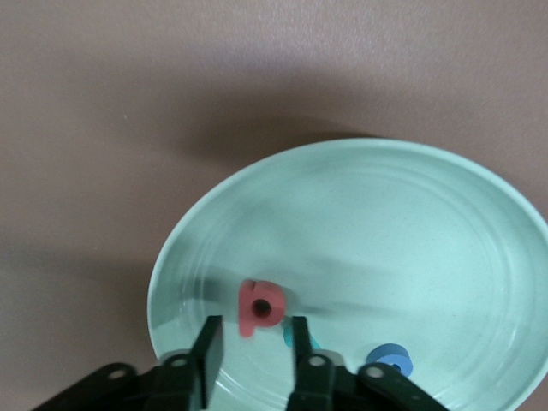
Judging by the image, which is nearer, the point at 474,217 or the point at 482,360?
the point at 474,217

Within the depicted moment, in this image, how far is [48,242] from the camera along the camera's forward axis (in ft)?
0.584

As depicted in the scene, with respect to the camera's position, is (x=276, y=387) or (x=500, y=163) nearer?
(x=500, y=163)

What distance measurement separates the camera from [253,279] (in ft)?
0.574

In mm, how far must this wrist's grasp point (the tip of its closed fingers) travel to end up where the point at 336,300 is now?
47

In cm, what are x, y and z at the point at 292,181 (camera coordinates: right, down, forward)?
(0.7, -1.2, 14.7)

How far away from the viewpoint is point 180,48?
0.138m

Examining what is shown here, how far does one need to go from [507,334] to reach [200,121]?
7.35 inches

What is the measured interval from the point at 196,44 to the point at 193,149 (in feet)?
0.146

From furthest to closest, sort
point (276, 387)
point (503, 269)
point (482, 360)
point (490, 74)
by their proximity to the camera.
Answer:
1. point (276, 387)
2. point (482, 360)
3. point (503, 269)
4. point (490, 74)

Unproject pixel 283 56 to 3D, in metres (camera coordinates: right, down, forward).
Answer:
(0.003, -0.063, 0.137)

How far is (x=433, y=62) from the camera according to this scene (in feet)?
0.443

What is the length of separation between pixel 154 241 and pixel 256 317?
66 millimetres

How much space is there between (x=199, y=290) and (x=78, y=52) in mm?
122

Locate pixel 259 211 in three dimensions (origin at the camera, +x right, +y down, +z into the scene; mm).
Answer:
(-8, 1, 157)

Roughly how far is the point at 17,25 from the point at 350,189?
15.7cm

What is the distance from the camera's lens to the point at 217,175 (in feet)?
0.521

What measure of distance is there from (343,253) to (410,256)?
33 mm

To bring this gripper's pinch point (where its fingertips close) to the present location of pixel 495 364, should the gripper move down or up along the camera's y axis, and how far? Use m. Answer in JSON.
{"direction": "down", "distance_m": 0.021}

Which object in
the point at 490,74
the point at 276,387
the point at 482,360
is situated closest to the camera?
the point at 490,74

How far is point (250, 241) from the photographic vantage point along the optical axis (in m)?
0.165

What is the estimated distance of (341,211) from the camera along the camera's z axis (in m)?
0.157

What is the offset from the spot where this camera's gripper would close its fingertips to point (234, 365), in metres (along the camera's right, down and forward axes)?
(-0.015, 0.029, 0.029)

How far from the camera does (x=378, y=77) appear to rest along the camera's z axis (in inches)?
5.44

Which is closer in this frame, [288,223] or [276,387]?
[288,223]

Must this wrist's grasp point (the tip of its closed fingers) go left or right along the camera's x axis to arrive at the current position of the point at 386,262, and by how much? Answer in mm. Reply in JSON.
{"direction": "right", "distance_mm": 66}

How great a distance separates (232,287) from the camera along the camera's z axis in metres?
0.176
